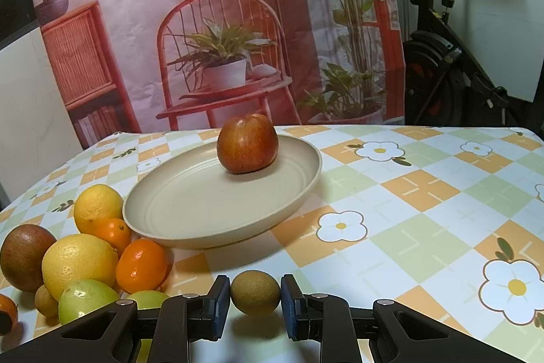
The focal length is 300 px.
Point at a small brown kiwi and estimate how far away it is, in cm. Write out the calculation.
Position in the image: (254, 289)
Opposite edges: (255, 270), (255, 315)
Size in pixels = 315 − 270 = 45 px
Actual size ≈ 2.1 cm
Distance from the camera = focal length × actual size / size in pixels = 300 × 2.1 / 45 = 14.0 cm
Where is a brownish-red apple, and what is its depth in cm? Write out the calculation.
Position in the image: (247, 141)
Opposite edges: (217, 148), (277, 139)
Size in pixels = √((277 − 217)² + (148 − 139)²) = 61 px
Actual size ≈ 6.4 cm
Distance from the camera = focal length × actual size / size in pixels = 300 × 6.4 / 61 = 31.5 cm
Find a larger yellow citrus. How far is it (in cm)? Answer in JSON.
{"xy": [79, 256], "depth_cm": 18.7}
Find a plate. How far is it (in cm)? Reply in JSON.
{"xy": [189, 203], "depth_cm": 30.0}
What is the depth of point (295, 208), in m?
0.231
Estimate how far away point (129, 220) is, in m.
0.252
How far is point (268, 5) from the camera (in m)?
0.804
